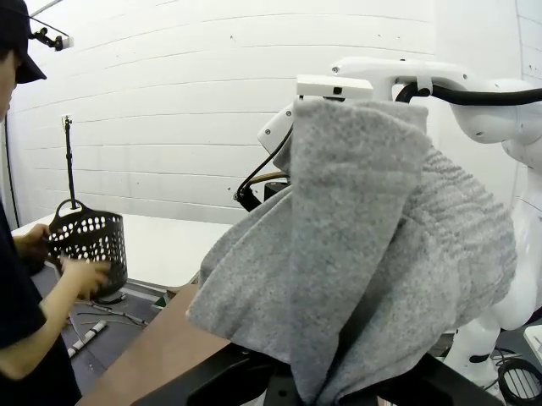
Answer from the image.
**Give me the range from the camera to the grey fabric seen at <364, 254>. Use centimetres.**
Roughly 8 centimetres.

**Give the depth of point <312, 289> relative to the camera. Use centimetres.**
I'd say 8 centimetres.

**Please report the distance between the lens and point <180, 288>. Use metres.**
The camera is 0.90 metres from point <180, 288>.

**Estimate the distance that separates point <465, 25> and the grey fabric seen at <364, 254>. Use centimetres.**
Roughly 192 centimetres in a straight line.

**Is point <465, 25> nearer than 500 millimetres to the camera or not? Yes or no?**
no

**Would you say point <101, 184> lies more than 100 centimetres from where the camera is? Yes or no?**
yes

